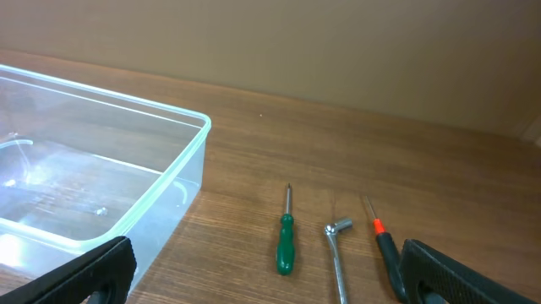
Q: The screwdriver at (x=286, y=249) — depth? Say it as you would aloud.
A: Eleven inches
Q: Align with the screwdriver at (x=286, y=249): left or right?
A: Right
